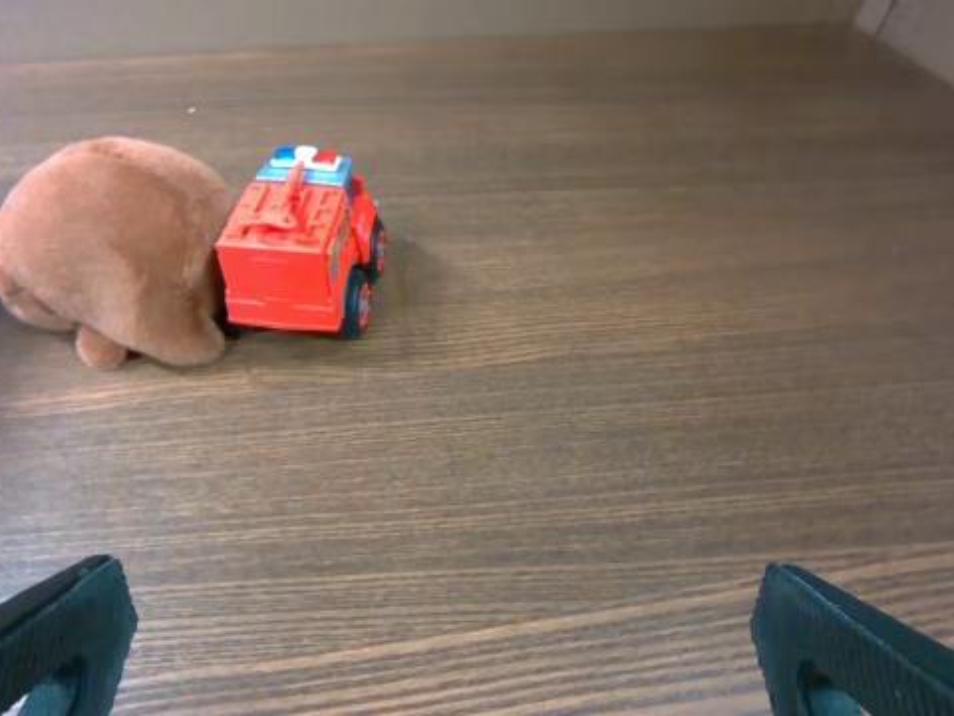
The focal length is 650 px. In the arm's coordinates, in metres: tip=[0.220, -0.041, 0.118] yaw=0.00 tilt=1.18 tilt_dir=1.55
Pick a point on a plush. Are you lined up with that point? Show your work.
Plush: at (110, 251)
Spot straight below the gripper: below the picture
Error right in the picture ≈ -0.133 m
Error up in the picture ≈ 0.170 m
Picture right, in the arm's axes = (cos(yaw), sin(yaw)) = (cos(0.00), sin(0.00)) = (1.000, 0.000)
Picture up, in the arm's axes = (-sin(yaw), cos(yaw)) = (0.000, 1.000)
Move = error right × picture right + error up × picture up = -0.133 × (1.000, 0.000) + 0.170 × (0.000, 1.000) = (-0.133, 0.170) m
Goal = tip + move = (0.220, -0.041) + (-0.133, 0.170) = (0.087, 0.129) m
Distance to move = √((-0.133)² + 0.170²) = 0.216 m
Lined up (within 0.02 m)? 0.216 ≥ 0.02, so no
